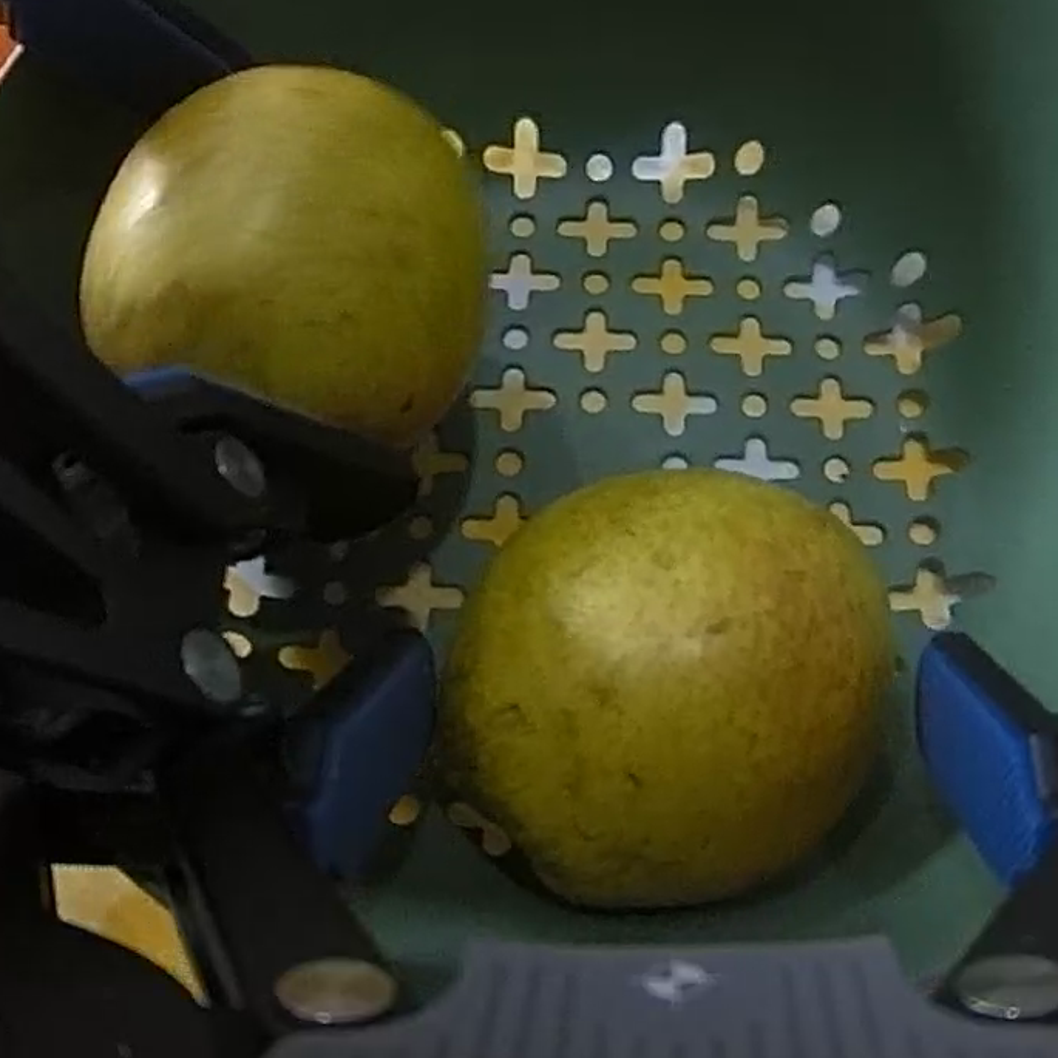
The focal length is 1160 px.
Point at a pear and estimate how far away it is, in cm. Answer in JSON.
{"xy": [668, 686], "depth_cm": 12.4}
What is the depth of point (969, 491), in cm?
21.7
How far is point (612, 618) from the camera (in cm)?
12.8
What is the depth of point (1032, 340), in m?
0.209
